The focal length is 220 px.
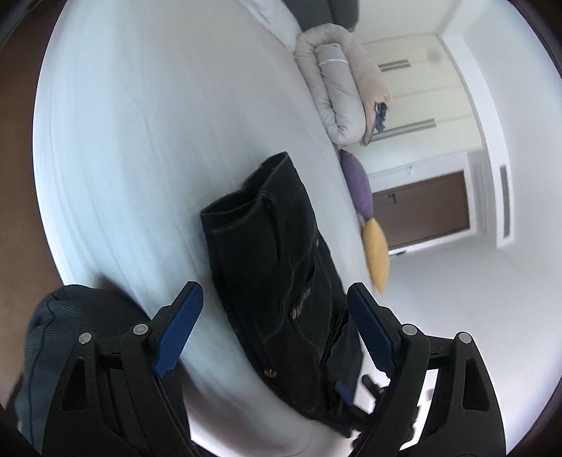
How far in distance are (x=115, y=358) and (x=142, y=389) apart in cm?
2.1

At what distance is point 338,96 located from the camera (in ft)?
3.24

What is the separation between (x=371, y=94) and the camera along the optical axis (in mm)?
966

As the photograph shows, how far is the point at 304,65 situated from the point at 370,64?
39.7 cm

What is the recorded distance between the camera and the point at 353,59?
3.077 ft

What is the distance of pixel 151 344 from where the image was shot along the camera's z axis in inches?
2.32

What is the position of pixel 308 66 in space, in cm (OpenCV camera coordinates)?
(18.2, -91.7, 99.6)

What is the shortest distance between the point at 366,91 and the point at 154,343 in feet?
4.33

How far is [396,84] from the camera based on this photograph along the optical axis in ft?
6.97

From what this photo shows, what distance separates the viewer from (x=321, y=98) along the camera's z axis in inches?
40.22

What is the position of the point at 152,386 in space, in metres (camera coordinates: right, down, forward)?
(-0.034, 0.044, 0.041)

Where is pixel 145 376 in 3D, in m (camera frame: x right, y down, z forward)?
(-0.037, 0.043, 0.043)

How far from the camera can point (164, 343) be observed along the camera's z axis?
2.48 inches

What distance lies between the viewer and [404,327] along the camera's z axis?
0.218 ft

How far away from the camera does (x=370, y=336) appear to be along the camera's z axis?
0.256 feet
